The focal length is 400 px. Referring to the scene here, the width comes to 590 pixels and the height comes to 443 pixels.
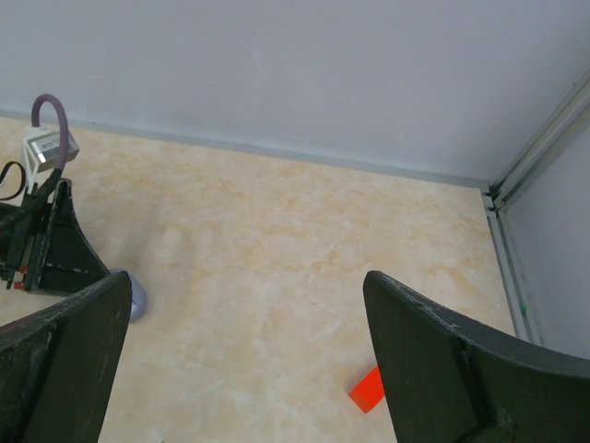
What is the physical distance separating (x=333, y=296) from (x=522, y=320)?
0.812 feet

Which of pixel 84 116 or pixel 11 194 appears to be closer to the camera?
pixel 11 194

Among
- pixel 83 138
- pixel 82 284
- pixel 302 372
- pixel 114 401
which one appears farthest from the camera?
pixel 83 138

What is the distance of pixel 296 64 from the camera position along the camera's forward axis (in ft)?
1.70

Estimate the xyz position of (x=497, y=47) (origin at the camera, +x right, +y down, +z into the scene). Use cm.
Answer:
(23.6, -20.4, 48.8)

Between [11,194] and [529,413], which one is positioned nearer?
[529,413]

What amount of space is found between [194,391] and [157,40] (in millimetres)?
428

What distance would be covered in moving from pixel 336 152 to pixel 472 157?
0.661ft

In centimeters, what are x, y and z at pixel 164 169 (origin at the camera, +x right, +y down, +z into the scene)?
(-18.9, -7.6, 56.3)

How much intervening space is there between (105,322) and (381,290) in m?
0.09

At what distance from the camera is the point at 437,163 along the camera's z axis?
0.64 metres

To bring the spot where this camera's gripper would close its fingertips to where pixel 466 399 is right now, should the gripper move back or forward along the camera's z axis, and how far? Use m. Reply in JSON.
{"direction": "back", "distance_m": 0.066}

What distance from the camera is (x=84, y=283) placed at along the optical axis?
1.103 feet

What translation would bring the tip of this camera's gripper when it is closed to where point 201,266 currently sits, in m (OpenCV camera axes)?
(-0.098, 0.033, 0.334)

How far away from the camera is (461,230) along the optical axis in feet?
1.90

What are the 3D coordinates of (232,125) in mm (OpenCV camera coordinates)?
(-96, -146, 603)

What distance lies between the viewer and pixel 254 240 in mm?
516

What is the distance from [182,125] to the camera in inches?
23.87

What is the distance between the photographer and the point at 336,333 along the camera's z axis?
1.507 feet

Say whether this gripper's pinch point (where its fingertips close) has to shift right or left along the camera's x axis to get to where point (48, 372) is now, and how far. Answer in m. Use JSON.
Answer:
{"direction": "left", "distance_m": 0.036}

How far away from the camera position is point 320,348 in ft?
1.47

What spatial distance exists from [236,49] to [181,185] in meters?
0.20

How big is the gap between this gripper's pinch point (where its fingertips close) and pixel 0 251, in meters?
0.29

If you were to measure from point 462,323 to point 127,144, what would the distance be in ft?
1.91

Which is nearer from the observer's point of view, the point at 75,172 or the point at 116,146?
the point at 75,172

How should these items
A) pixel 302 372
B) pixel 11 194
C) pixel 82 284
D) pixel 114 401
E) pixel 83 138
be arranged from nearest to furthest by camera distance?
pixel 82 284
pixel 114 401
pixel 302 372
pixel 11 194
pixel 83 138

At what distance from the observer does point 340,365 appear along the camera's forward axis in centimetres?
43.8
